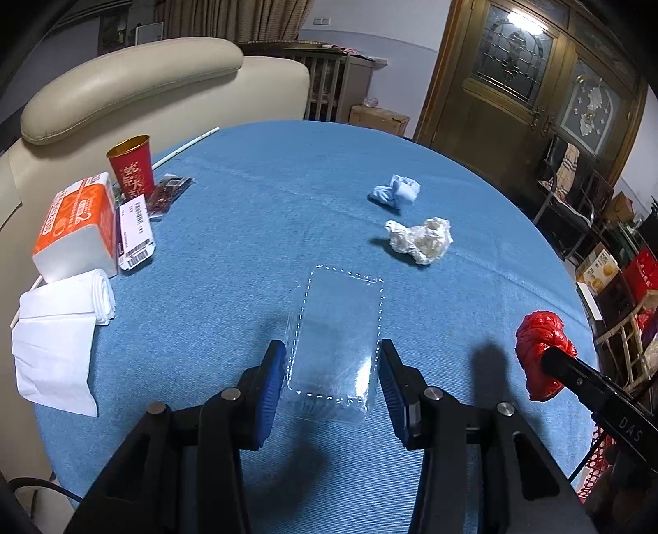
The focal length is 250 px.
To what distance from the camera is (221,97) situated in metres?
0.440

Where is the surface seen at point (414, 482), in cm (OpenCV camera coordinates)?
(6.0, 13.9, 12.7)

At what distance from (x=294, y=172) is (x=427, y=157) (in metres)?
0.343

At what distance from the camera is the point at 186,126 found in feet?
1.332

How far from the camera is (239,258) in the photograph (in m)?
0.232

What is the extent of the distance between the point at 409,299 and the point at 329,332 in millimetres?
141

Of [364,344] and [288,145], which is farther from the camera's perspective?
[288,145]

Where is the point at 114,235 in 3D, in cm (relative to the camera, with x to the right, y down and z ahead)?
(-24.1, -5.2, 20.7)

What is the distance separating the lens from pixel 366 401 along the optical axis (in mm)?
96

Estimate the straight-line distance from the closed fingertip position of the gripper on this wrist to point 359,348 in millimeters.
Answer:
27

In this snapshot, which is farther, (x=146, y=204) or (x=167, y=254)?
(x=146, y=204)

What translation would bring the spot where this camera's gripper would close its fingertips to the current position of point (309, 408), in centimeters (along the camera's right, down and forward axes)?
(-0.8, 2.3, -2.6)

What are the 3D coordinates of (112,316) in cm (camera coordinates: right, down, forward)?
(-19.5, 3.1, 16.4)

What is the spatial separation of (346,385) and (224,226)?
0.227 metres

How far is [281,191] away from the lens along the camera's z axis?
1.033ft

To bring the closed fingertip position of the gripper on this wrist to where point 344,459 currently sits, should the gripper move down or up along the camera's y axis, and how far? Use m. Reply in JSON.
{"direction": "down", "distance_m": 0.081}

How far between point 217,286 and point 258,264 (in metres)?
0.044

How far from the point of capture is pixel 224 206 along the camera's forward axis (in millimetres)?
281

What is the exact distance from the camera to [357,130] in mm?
551

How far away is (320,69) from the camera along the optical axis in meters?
1.411

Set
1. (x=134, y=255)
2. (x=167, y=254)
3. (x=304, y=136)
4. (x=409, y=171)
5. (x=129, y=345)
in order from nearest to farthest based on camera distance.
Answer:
1. (x=129, y=345)
2. (x=134, y=255)
3. (x=167, y=254)
4. (x=409, y=171)
5. (x=304, y=136)

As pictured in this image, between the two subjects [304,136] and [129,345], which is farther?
[304,136]

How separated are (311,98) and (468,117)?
1453mm

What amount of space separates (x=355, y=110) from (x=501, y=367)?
2179mm

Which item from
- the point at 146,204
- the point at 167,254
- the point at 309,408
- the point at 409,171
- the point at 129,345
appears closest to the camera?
the point at 309,408

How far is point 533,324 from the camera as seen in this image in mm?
142

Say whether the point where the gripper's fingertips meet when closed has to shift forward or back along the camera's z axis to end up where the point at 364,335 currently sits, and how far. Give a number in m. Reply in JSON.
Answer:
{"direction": "back", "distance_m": 0.018}
